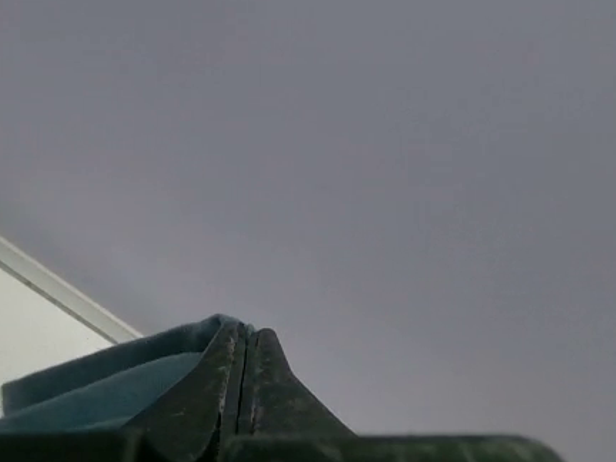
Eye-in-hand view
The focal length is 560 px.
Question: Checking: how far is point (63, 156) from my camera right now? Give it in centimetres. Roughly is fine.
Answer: Roughly 56 cm.

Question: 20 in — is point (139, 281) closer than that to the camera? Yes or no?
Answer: no

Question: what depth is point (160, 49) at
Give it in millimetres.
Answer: It's roughly 463 mm from the lens.

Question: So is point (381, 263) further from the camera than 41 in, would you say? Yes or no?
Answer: no

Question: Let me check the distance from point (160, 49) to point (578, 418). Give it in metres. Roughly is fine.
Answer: About 0.57 m.

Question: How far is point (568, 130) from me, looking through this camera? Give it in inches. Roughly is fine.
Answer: I'd estimate 17 in.

